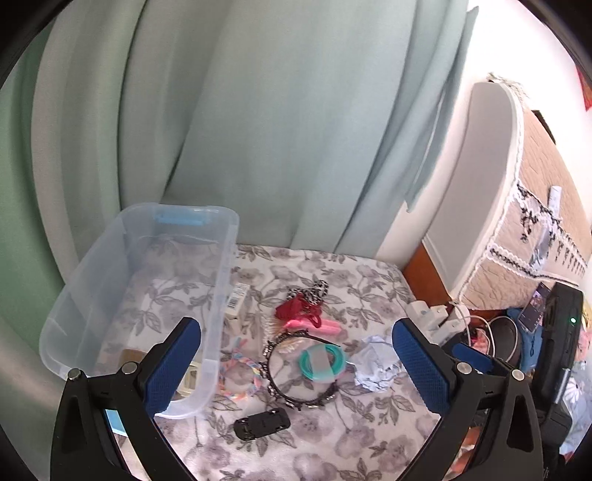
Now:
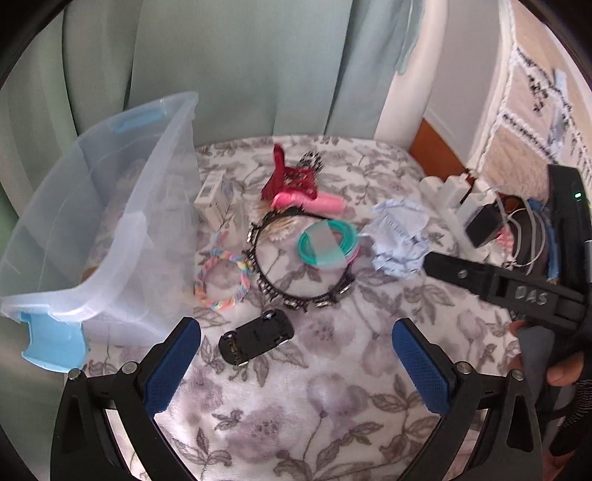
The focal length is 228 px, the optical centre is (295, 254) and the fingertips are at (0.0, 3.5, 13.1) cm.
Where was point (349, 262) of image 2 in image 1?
[337, 378]
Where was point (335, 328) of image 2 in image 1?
[318, 423]
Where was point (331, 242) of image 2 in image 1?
[325, 363]
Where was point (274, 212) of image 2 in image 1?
[286, 334]
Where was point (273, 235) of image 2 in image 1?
[282, 349]
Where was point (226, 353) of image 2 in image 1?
[239, 431]
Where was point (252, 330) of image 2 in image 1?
[260, 420]
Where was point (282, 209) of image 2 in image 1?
[292, 331]
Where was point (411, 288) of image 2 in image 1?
[381, 398]
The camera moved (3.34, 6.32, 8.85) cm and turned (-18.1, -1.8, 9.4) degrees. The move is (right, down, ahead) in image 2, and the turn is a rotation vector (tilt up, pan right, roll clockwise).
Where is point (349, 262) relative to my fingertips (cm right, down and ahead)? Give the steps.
Same point in image 1: (337, 378)
Lens distortion: too large to triangulate
Depth ≈ 25.3 cm
Right of the camera ≈ 6.2 cm
Down from the camera ≈ 0.9 cm
From the fingertips = (right, down, depth) - fingertips = (6.2, 0.9, 25.3) - (0.0, 3.5, 13.1) = (6.2, -2.6, 12.2) cm
Would closing now pinch that exact spot? no
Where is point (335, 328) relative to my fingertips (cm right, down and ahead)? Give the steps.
Same point in image 1: (318, 423)
Lens distortion: too large to triangulate
Depth ≈ 23.2 cm
Right of the camera ≈ 4.3 cm
Down from the camera ≈ 7.9 cm
From the fingertips = (right, down, depth) - fingertips = (4.3, 7.9, 23.2) - (0.0, 3.5, 13.1) = (4.3, 4.4, 10.1) cm
Would closing now pinch that exact spot? no
